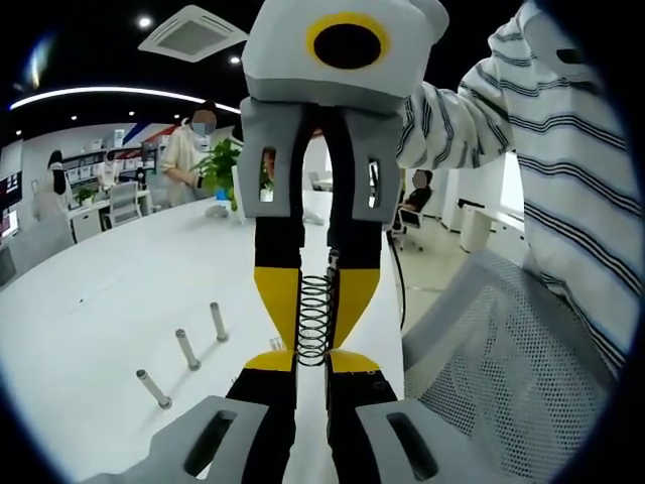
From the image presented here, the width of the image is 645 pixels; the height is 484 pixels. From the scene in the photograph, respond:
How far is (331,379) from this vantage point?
7.3 cm

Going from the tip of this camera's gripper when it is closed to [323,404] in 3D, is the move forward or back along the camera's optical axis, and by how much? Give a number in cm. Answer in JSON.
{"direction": "forward", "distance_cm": 6.2}

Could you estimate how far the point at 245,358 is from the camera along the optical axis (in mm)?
228

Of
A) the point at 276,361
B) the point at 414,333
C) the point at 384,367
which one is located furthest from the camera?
the point at 414,333

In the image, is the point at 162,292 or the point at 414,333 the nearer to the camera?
the point at 414,333

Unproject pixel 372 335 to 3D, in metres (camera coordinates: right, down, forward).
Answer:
(0.081, 0.121, 0.281)

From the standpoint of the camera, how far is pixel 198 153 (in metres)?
1.255

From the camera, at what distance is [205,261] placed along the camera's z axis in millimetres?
464

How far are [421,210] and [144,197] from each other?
3.967 meters

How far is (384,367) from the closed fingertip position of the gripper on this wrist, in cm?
16.1

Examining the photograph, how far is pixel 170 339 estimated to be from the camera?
230mm

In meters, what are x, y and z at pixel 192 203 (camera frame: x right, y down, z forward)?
(-0.830, -0.321, 1.238)

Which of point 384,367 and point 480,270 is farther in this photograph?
point 384,367

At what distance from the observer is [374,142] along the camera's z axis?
9.3cm

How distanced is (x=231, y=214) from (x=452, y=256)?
10.007 feet

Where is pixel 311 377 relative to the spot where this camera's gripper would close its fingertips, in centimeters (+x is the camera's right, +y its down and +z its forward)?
(-0.8, 8.5, 9.6)

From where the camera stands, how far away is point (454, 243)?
334.5 cm

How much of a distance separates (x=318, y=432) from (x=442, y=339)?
18.8 centimetres

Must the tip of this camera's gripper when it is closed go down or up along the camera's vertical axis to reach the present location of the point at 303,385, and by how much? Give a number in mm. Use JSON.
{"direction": "down", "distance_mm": 90}

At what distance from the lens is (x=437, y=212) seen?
4641mm

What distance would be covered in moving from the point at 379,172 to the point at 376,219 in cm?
2.3

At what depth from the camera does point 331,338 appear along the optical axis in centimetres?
10.1

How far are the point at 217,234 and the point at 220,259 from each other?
0.214 metres

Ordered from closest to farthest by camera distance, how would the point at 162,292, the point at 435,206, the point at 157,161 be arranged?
the point at 162,292 → the point at 157,161 → the point at 435,206

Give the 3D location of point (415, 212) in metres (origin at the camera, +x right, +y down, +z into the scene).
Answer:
(1.364, -0.528, 2.659)

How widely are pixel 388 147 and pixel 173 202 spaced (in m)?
1.695

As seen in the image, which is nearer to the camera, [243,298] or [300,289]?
[300,289]
